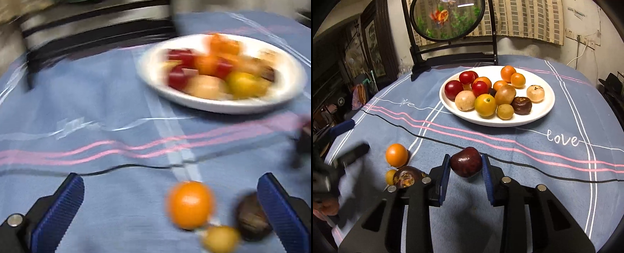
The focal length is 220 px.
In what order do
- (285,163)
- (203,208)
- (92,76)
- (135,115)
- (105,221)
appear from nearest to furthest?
1. (203,208)
2. (105,221)
3. (285,163)
4. (135,115)
5. (92,76)

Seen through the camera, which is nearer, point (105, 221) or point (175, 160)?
point (105, 221)

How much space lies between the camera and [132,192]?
0.665ft

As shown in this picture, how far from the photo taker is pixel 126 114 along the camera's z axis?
290 millimetres

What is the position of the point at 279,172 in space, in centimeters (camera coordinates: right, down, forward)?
(12.5, 4.9, 19.7)

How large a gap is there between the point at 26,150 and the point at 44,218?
0.215 m

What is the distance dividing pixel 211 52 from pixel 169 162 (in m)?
0.248

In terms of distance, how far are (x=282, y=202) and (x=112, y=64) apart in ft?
1.264

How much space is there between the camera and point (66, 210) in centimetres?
9.4

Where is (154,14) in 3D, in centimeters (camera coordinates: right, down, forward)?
(-1.3, -57.6, 103.6)

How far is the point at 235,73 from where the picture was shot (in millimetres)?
272

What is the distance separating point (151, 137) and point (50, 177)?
0.124 meters

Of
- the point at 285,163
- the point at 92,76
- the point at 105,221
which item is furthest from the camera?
the point at 92,76

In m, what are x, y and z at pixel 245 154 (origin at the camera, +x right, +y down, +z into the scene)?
(0.095, 0.031, 0.221)

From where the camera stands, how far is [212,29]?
0.501 m

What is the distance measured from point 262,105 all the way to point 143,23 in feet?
1.108

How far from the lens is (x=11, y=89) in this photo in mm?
390

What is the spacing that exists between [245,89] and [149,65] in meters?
0.157

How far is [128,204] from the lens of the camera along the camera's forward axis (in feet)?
0.637

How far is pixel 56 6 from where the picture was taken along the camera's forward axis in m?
0.911

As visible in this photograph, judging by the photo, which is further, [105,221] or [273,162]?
[273,162]

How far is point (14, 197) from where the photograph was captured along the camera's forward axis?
19.8cm
